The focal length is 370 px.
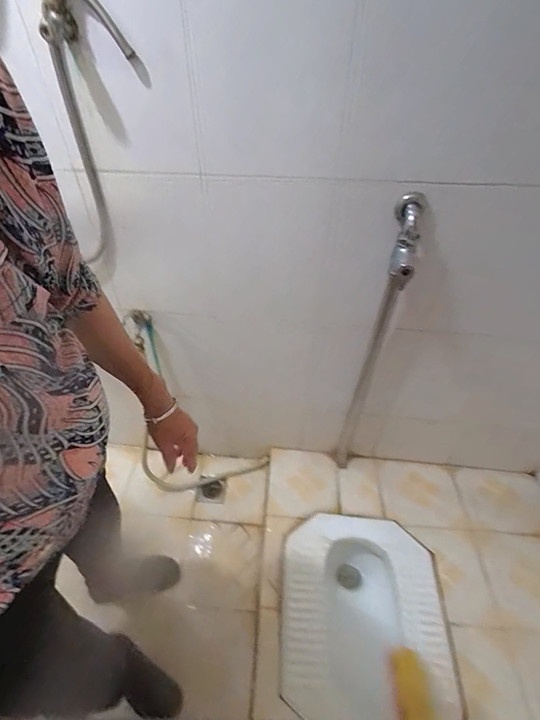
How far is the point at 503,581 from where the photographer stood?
1147 mm

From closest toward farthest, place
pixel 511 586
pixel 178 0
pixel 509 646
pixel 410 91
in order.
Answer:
pixel 410 91 < pixel 178 0 < pixel 509 646 < pixel 511 586

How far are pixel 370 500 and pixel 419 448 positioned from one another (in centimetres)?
30.9

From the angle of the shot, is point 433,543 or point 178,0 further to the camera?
point 433,543

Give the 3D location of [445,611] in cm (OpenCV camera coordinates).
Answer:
(49.9, 72.3, 105.0)

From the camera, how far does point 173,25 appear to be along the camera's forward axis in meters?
0.548

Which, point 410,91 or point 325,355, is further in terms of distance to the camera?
point 325,355

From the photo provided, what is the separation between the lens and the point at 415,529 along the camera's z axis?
120.7 cm

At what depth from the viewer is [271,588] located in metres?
1.025

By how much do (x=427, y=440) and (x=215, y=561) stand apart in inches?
34.87

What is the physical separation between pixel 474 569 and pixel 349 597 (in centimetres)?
39.7

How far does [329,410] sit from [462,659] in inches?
29.43

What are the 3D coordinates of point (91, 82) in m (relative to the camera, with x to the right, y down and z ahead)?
(-0.280, -0.429, 0.590)

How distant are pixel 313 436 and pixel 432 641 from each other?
643 mm

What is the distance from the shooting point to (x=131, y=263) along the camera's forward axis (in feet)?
2.955

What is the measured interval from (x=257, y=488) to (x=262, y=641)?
18.39 inches

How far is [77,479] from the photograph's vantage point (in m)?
0.248

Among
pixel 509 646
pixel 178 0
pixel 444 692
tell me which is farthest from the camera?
pixel 509 646

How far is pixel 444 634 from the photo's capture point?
3.286ft

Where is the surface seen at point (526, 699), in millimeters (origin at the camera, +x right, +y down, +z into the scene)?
(641, 856, 919)

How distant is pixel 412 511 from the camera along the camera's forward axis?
1257 millimetres

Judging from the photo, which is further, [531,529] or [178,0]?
[531,529]

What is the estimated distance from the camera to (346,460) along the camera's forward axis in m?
1.332
